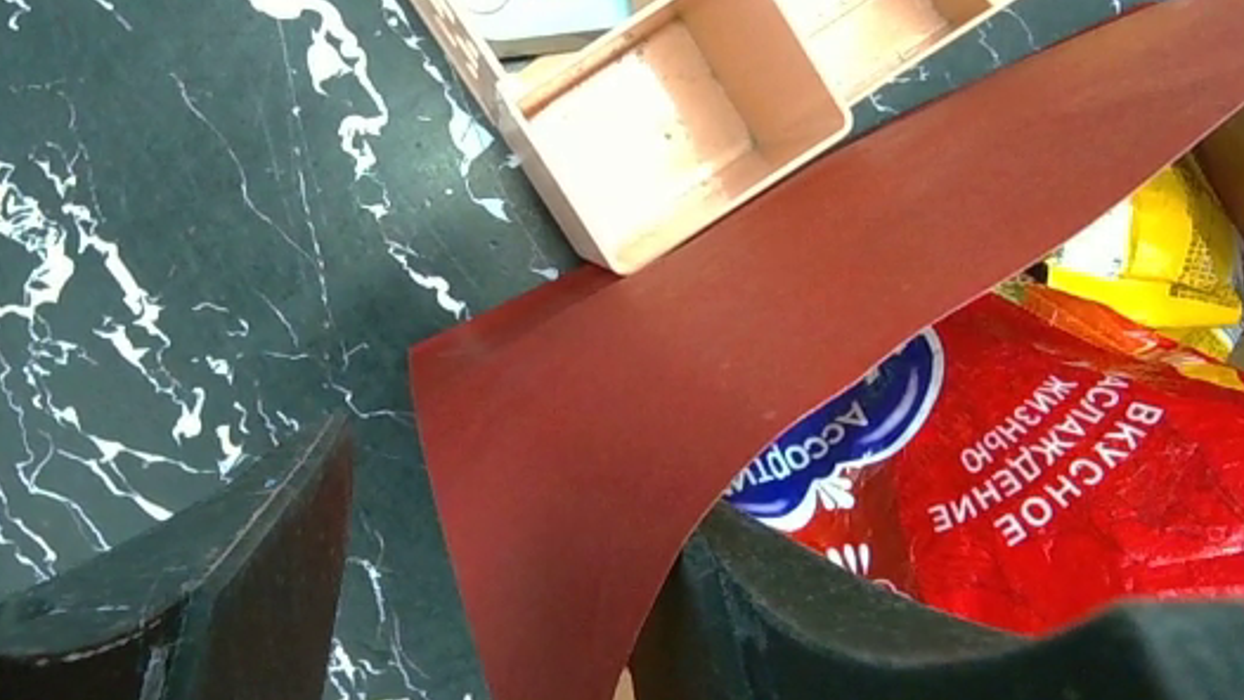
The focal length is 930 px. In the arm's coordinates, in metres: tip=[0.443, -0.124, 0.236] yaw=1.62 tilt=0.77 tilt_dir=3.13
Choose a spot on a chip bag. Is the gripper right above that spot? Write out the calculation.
Chip bag: pixel (1048, 462)
Where the gripper would land: (458, 320)
Offset right in the picture ≈ 0.152 m
Offset up in the picture ≈ -0.026 m
Picture right, in the arm's axes = (cos(yaw), sin(yaw)) = (cos(1.62), sin(1.62)) = (-0.049, 0.999)
Picture up, in the arm's axes = (-sin(yaw), cos(yaw)) = (-0.999, -0.049)
Move = offset right · picture right + offset up · picture up = 0.152 · (-0.049, 0.999) + (-0.026) · (-0.999, -0.049) = (0.019, 0.153) m
Target = tip + move = (0.443, -0.124) + (0.019, 0.153) = (0.462, 0.029) m
Distance to move = √(0.019² + 0.153²) = 0.154 m
Lined up (within 0.02 m)? 0.154 ≥ 0.02, so no
